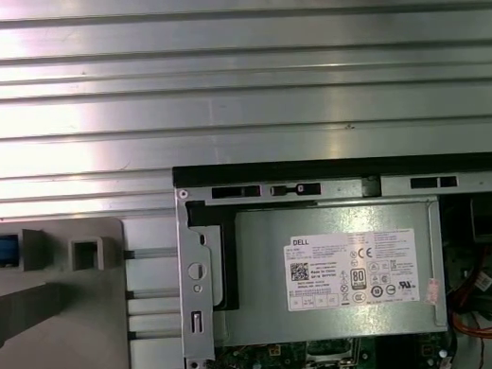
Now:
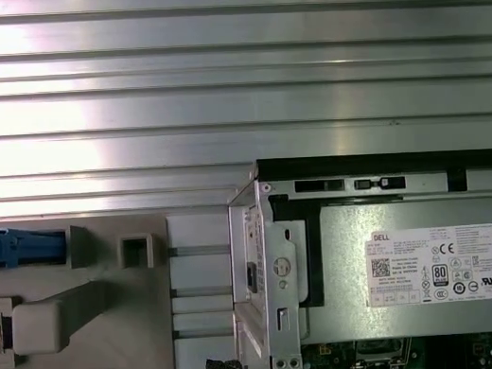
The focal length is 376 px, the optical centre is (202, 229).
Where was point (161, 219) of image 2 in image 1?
[115, 222]
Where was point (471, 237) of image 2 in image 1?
[389, 241]
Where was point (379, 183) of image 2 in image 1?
[295, 189]
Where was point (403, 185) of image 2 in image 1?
[318, 191]
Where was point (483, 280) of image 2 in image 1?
[401, 284]
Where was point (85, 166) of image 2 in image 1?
[44, 171]
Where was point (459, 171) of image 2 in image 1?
[371, 178]
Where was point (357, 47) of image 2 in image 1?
[312, 53]
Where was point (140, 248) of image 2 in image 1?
[95, 250]
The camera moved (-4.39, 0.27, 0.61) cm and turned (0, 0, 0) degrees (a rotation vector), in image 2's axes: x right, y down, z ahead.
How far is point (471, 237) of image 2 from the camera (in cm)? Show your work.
Match in image 1: (389, 241)
Lens distortion: small
With the camera's turn undone = (389, 241) rotated by (0, 0, 0) degrees = (389, 241)
Shift in x = 389 - 471 = -82 px
Pixels from centre = 389 - 202 = 187 px
Depth = (focal length * move right - pixels from centre * move ahead) / shift = (376 * (-4.39) - 187 * 0.61) / (-82) = (-1650.64 - 114.07) / (-82) = -1764.71 / (-82) = 21.5 cm
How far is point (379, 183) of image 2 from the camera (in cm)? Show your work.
Match in image 1: (295, 189)
Lens distortion: small
With the camera's turn undone = (295, 189) rotated by (0, 0, 0) degrees = (295, 189)
Shift in x = 295 - 379 = -84 px
Pixels from centre = 295 - 202 = 93 px
Depth = (focal length * move right - pixels from centre * move ahead) / shift = (376 * (-4.39) - 93 * 0.61) / (-84) = (-1650.64 - 56.73) / (-84) = -1707.37 / (-84) = 20.3 cm
